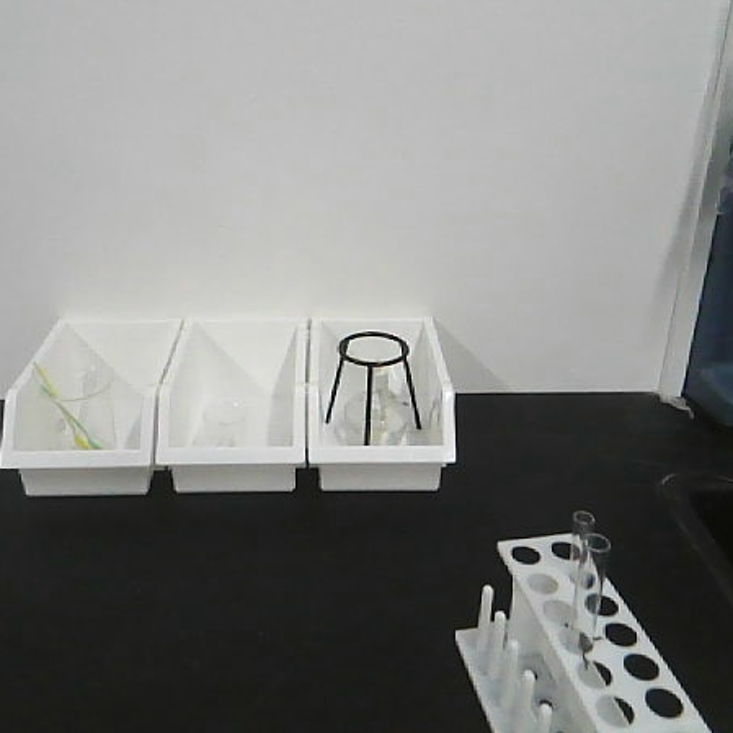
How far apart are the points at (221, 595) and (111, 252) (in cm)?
43.6
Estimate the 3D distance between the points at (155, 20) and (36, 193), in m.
0.243
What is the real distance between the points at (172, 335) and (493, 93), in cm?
47.0
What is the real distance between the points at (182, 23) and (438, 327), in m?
0.459
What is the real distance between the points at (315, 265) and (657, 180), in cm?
41.5
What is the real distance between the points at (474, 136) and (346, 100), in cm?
15.0
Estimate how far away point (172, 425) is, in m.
0.852
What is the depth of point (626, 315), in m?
1.028
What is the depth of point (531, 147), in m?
0.937
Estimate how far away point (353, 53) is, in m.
0.891
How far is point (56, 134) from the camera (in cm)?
92.6
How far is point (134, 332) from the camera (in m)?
1.008
